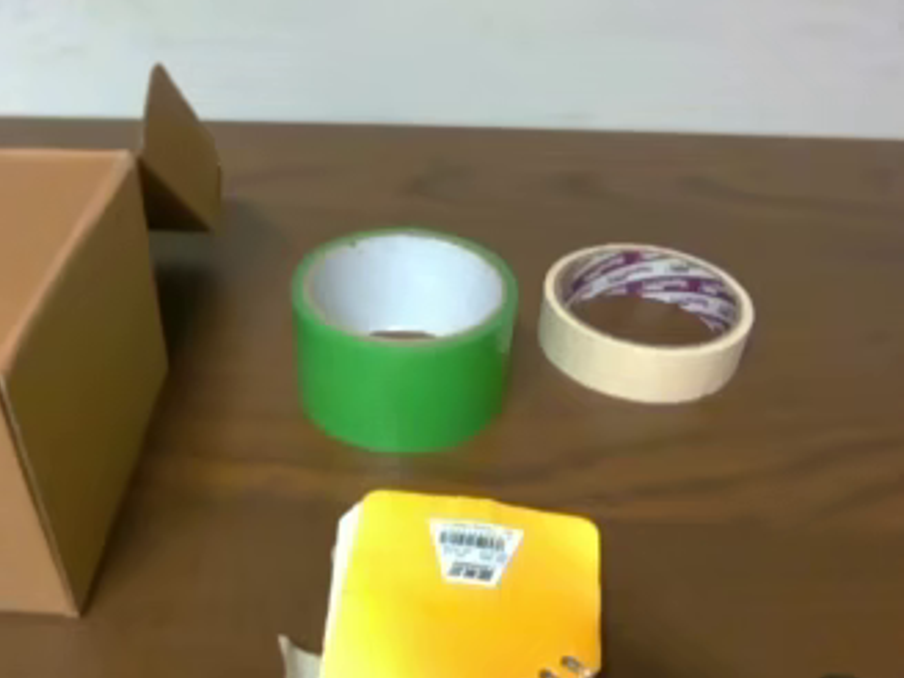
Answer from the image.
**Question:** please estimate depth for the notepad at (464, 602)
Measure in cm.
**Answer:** Looks like 27.4 cm.

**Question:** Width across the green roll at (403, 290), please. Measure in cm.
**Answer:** I'd put it at 8.2 cm.

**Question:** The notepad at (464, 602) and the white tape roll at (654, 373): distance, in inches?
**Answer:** Around 5.9 in, point to point.

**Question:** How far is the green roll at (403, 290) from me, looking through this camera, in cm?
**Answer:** 39.8 cm.

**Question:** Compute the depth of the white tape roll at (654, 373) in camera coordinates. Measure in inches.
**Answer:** Maybe 14.6 in.

